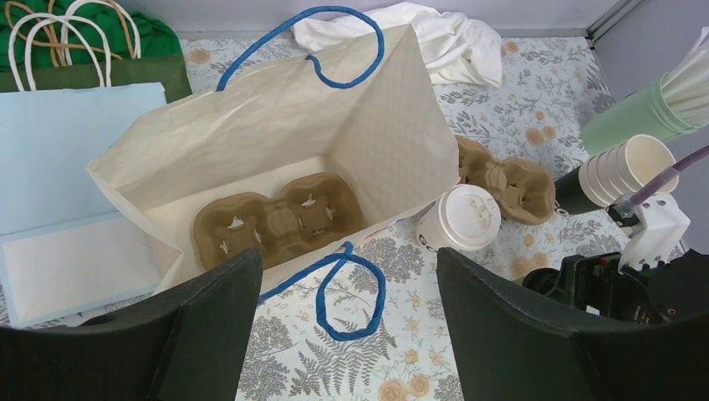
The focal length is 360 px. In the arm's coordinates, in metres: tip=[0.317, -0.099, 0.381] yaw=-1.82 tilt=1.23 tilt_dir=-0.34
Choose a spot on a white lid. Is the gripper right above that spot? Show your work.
White lid: at (468, 209)
Spot straight below the gripper: (288, 307)
Gap right in the image ~ 0.215 m
Gap up in the image ~ 0.119 m
Image right, in the arm's axes = (cos(yaw), sin(yaw)) = (cos(-1.82), sin(-1.82)) = (-0.247, -0.969)
Image up, in the arm's axes = (-sin(yaw), cos(yaw)) = (0.969, -0.247)
Move = gap right * image right + gap up * image up = 0.215 * (-0.247, -0.969) + 0.119 * (0.969, -0.247) = (0.062, -0.238) m
Goal = tip + move = (0.317, -0.099) + (0.062, -0.238) = (0.379, -0.337) m
Length of the move = sqrt(0.062**2 + (-0.238)**2) = 0.246 m
Lined up (within 0.02 m)? 0.246 >= 0.02, so no
